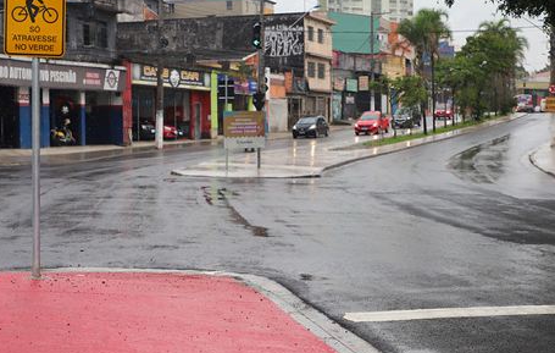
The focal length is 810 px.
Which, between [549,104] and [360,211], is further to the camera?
[549,104]

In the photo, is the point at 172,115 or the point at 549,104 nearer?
the point at 549,104

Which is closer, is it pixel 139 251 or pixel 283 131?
pixel 139 251

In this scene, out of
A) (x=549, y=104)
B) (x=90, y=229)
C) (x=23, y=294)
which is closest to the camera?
(x=23, y=294)

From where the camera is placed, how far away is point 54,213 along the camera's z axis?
15.1m

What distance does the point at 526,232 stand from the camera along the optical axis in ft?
44.9

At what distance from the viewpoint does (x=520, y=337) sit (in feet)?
23.2

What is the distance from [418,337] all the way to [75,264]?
4.71m

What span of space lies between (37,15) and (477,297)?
5420 millimetres

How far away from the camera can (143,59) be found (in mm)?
56408

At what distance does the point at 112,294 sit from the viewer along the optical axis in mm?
7870

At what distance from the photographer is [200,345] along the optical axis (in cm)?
628

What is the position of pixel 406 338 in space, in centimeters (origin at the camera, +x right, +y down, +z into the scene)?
(111, 140, 702)

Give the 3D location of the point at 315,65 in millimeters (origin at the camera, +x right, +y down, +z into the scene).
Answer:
(3543, -10427, 75624)

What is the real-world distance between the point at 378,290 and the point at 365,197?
35.3 feet

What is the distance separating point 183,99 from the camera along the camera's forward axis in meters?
56.8

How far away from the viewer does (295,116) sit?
7246cm

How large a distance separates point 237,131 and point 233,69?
3754 cm

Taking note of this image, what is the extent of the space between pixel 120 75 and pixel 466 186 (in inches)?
1135

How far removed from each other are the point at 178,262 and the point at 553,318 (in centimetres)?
465

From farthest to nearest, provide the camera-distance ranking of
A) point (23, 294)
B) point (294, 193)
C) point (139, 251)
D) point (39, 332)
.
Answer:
1. point (294, 193)
2. point (139, 251)
3. point (23, 294)
4. point (39, 332)

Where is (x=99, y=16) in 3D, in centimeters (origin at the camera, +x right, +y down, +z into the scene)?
(-1064, -955, 4757)

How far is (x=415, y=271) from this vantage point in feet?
33.0
